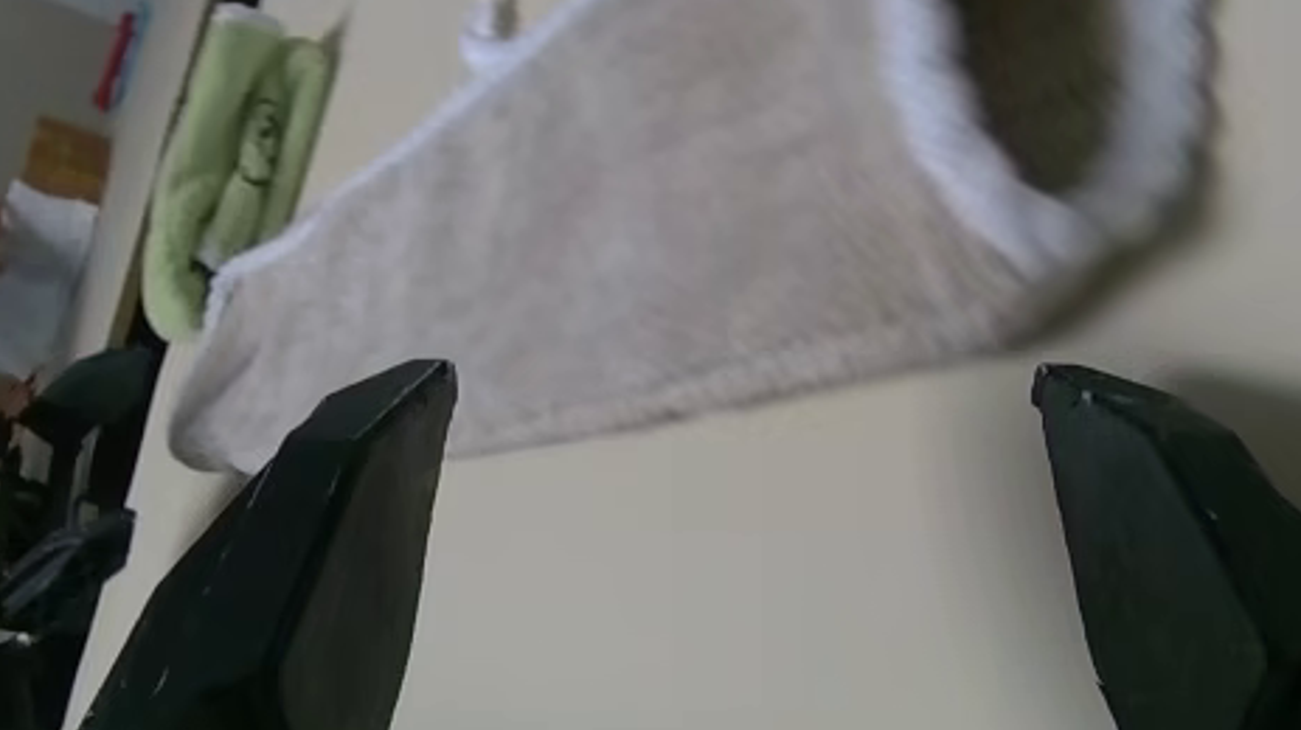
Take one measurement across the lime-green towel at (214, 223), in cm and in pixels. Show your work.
Actual size ≈ 17.7 cm
Edges: (177, 338), (280, 23)
Size in pixels = √((280 - 177)² + (338 - 23)²) = 331 px
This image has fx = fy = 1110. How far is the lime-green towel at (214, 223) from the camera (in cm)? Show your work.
Distance = focal length × actual size / size in pixels = 1110 × 17.7 / 331 = 59.4 cm
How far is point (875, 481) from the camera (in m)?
0.17
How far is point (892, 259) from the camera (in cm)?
18.1
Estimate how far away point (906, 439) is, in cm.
17.1
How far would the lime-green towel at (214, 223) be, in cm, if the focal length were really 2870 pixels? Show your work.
Distance = focal length × actual size / size in pixels = 2870 × 17.7 / 331 = 153.5 cm
